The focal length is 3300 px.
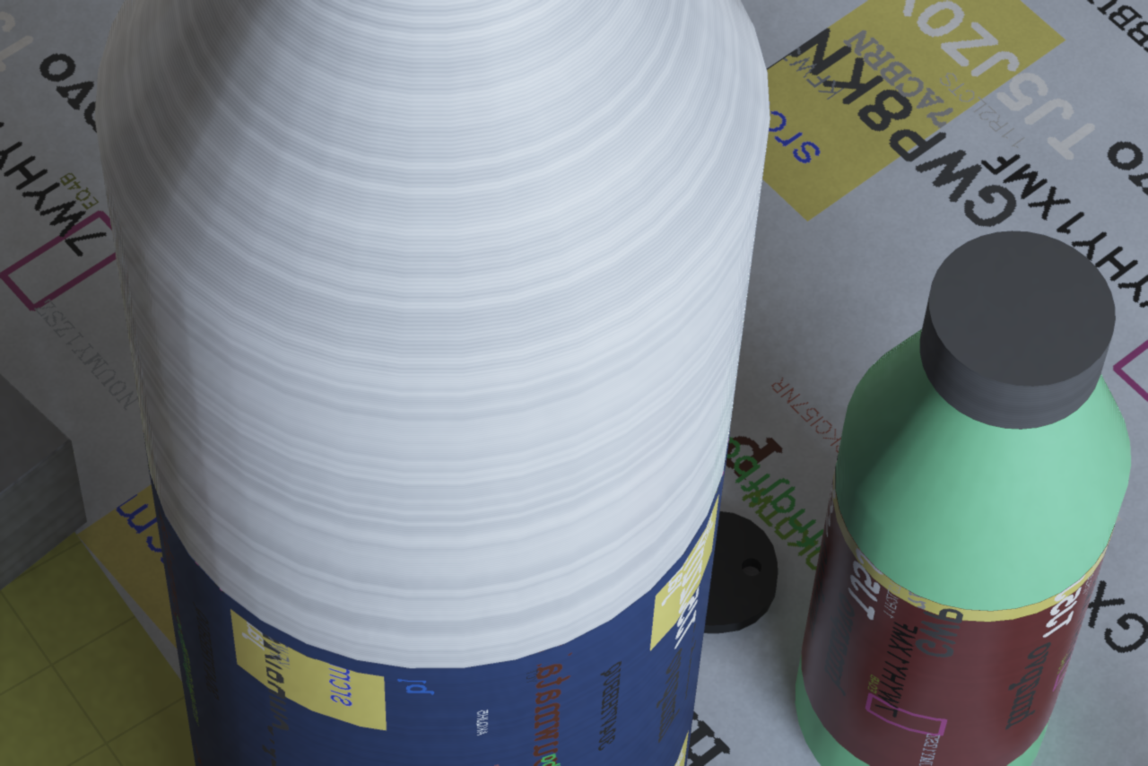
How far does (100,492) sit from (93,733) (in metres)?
0.054

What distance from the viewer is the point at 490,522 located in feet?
1.442

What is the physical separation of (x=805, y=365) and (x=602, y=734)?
19.3cm

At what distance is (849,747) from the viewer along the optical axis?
24.52 inches

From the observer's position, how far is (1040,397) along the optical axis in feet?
1.722

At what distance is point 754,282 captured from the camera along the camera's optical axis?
699 millimetres

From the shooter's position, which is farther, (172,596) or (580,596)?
(172,596)

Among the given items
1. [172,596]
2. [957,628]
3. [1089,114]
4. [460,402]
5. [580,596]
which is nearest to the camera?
[460,402]

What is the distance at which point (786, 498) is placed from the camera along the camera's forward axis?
67.1 cm

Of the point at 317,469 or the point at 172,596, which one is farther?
the point at 172,596

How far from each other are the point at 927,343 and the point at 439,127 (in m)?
0.161

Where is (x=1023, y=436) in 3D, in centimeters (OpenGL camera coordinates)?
(7.3, -0.9, -53.7)

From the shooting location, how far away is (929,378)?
537 millimetres

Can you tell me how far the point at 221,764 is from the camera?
540 mm

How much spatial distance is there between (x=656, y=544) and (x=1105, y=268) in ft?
0.848

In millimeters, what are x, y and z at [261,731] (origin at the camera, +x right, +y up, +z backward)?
(-48, -54, -510)

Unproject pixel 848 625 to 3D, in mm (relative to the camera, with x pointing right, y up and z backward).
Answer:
(49, -43, -591)

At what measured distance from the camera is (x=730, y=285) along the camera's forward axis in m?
0.434

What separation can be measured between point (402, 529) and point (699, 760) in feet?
0.695

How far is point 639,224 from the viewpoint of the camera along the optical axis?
40.8 centimetres

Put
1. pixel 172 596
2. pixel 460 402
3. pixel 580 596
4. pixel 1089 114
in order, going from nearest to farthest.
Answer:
pixel 460 402
pixel 580 596
pixel 172 596
pixel 1089 114

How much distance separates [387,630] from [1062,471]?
134 mm
